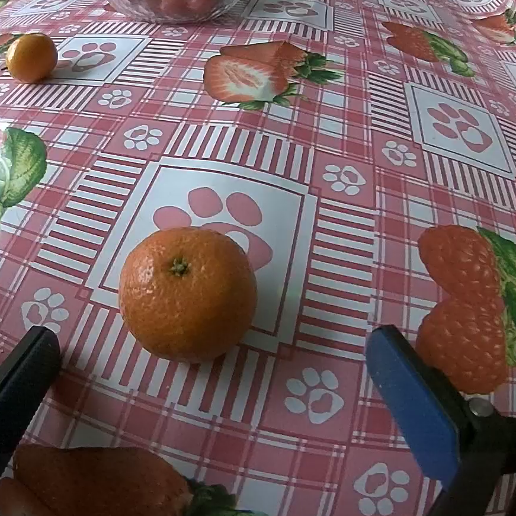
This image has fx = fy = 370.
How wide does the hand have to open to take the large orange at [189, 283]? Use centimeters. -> It's about 3.7 cm across.
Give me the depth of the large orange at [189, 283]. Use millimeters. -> Approximately 90 mm.
